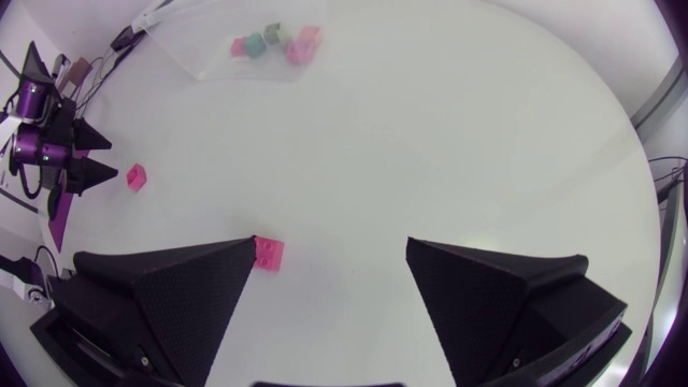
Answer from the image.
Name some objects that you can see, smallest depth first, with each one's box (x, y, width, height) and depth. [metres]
- pink toy brick: [254, 236, 30, 36], 0.227 m
- green toy brick: [263, 23, 18, 21], 0.249 m
- clear plastic container: [142, 0, 184, 81], 0.260 m
- green toy brick: [243, 32, 24, 26], 0.274 m
- pink toy brick: [230, 37, 17, 20], 0.284 m
- pink toy brick: [285, 39, 30, 25], 0.292 m
- pink toy brick: [126, 163, 20, 28], 0.299 m
- pink toy brick: [298, 26, 23, 20], 0.313 m

